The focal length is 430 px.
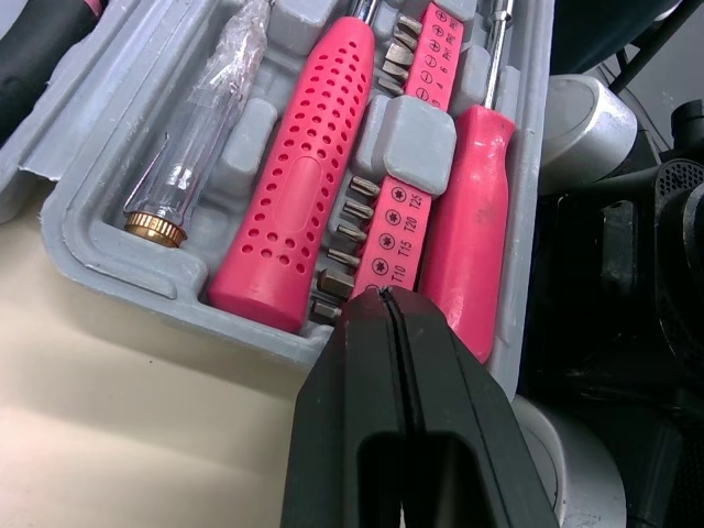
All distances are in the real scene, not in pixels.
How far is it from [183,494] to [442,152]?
0.356ft

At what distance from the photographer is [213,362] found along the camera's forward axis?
0.329ft

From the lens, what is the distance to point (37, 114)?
0.089m

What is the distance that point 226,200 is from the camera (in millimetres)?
109

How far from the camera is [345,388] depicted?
0.202ft

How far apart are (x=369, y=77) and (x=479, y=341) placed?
0.267 feet

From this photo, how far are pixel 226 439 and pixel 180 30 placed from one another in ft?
0.322

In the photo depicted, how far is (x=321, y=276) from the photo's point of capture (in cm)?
10.9

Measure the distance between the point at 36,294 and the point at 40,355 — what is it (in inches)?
0.51

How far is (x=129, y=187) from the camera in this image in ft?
0.313

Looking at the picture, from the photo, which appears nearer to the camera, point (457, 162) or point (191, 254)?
point (191, 254)

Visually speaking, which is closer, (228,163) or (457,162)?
(228,163)

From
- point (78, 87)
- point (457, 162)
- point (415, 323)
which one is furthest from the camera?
point (457, 162)

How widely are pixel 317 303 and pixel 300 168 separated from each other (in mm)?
33

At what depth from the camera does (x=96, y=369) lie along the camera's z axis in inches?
3.68

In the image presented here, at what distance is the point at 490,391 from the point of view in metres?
0.064

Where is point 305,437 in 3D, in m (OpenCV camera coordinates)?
(-0.006, 0.024, 0.060)

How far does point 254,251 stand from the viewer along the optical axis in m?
0.097

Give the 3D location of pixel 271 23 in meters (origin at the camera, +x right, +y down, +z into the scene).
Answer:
(-0.023, -0.069, 0.123)

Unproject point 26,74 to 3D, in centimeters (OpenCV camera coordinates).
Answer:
(-7.0, -4.1, 9.3)

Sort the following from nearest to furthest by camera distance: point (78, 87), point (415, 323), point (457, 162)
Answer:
point (415, 323), point (78, 87), point (457, 162)

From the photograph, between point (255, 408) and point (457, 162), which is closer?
point (255, 408)

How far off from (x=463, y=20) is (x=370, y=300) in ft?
0.377
